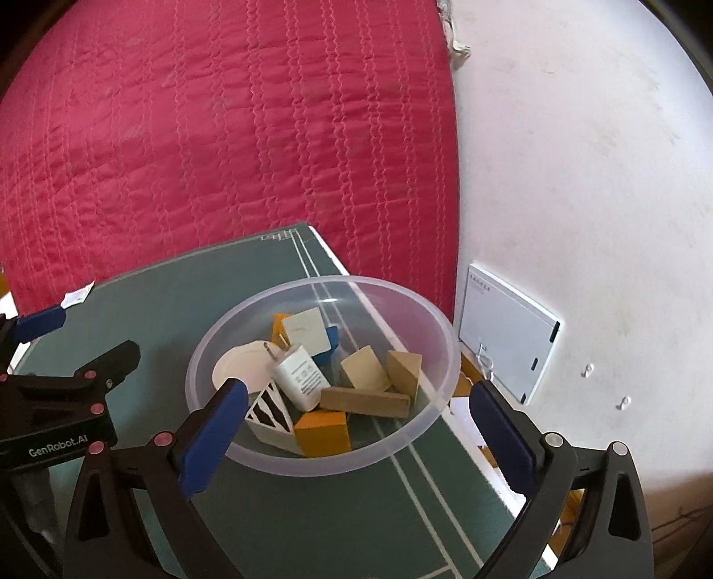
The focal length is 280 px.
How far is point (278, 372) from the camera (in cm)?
18.1
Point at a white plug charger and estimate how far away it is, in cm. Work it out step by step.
Location: (301, 377)
Edges: (277, 384), (313, 360)
Size in the image = √((313 - 277)² + (384 - 360)²) = 43 px
Actual size ≈ 3.1 cm
Depth = focal length × actual size / size in the image = 280 × 3.1 / 43 = 20.2 cm
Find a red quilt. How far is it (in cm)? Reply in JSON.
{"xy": [201, 134], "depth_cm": 50.1}
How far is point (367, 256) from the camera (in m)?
0.80
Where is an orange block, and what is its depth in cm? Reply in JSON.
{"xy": [323, 432], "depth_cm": 14.8}
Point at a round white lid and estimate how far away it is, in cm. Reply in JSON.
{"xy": [239, 365], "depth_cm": 21.9}
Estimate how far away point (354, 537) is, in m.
0.12
